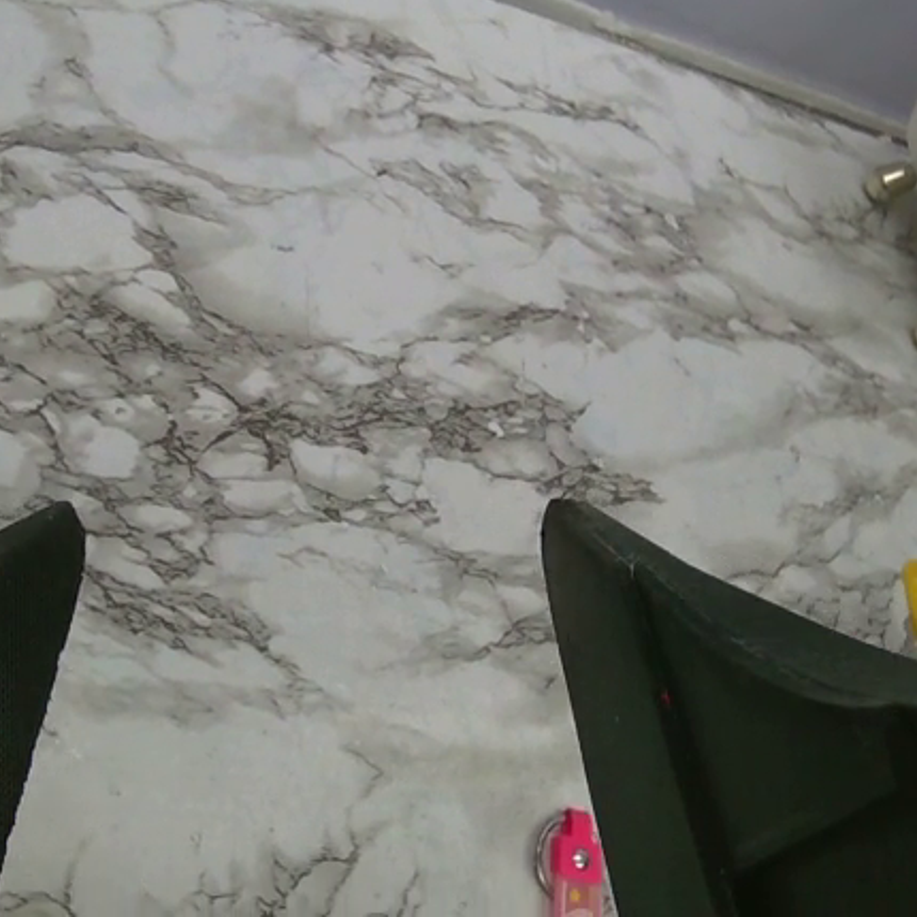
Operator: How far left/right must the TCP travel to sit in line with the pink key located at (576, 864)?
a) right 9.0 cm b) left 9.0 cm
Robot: a) right 9.0 cm
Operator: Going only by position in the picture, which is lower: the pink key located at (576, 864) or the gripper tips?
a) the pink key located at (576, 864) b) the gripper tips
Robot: a) the pink key located at (576, 864)
